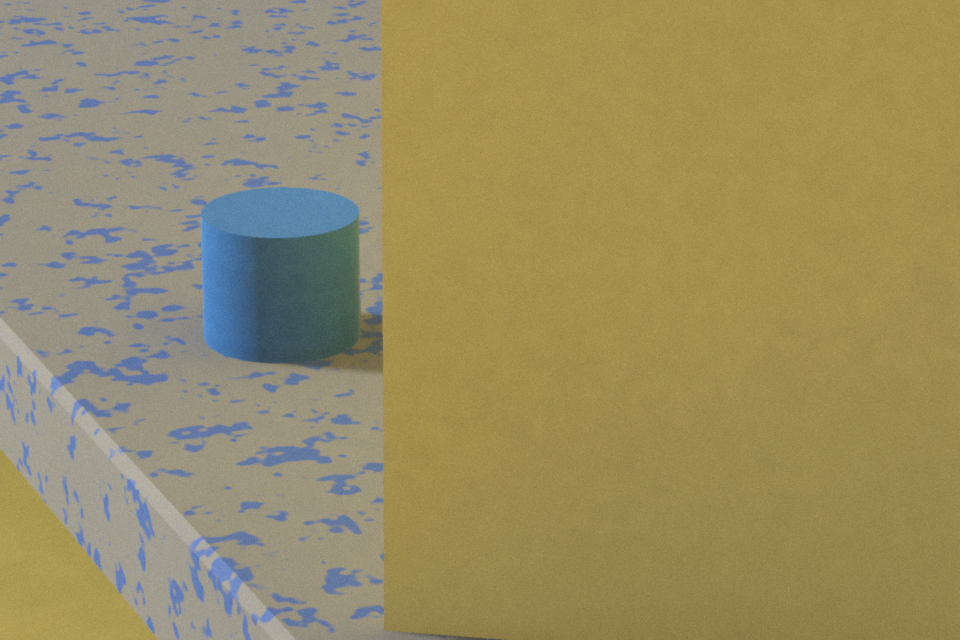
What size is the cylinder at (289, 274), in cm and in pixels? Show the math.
True size ≈ 3.1 cm
Opposite edges: (202, 276), (359, 274)
Apparent size = √((359 - 202)² + (276 - 274)²) = 157 px
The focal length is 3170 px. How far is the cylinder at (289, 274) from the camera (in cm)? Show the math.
Depth = focal length × true size / apparent size = 3170 × 3.1 / 157 = 62.6 cm
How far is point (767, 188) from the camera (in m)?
0.478
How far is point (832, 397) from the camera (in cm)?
48.8
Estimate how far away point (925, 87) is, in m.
0.469
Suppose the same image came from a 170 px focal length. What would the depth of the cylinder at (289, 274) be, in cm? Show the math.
Depth = focal length × true size / apparent size = 170 × 3.1 / 157 = 3.4 cm
